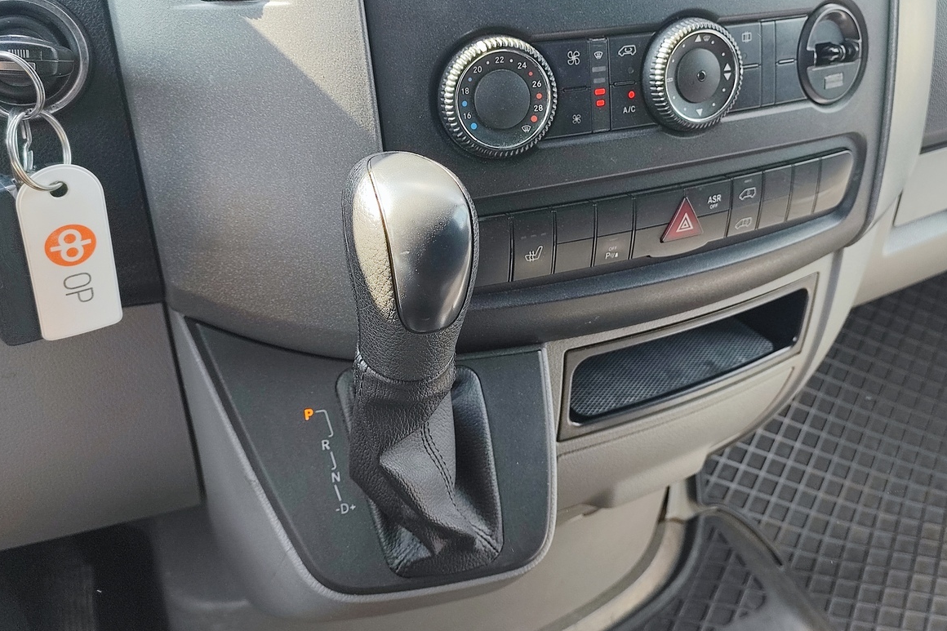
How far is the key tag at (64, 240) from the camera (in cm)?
29.8
